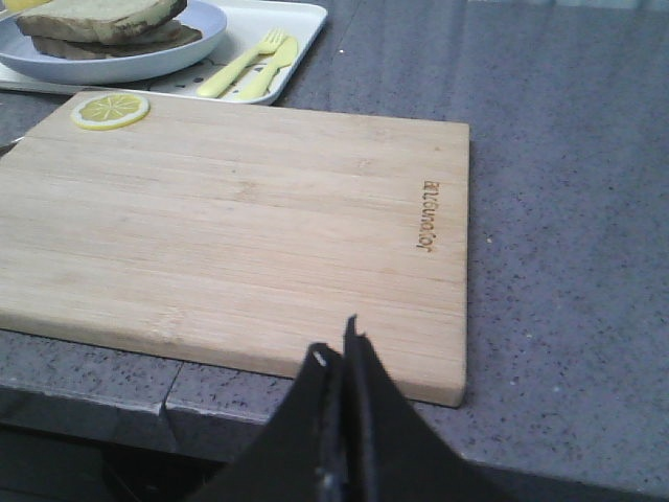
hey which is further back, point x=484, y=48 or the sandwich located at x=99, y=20 point x=484, y=48
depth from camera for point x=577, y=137 420 mm
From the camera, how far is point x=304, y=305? 262 mm
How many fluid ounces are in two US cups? 16 fluid ounces
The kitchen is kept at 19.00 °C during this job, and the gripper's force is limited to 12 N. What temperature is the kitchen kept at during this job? The kitchen is kept at 19.00 °C.
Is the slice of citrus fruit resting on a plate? No, it isn't.
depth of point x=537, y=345 263 mm
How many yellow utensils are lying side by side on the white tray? There are two yellow utensils on the tray.
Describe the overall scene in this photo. A light wooden cutting board with a lemon slice at its far left corner sits on a dark speckled countertop. Behind it, a white tray holds yellow utensils and a pale blue plate with a sandwich. The dark tips of a gripper reach in from the bottom edge.
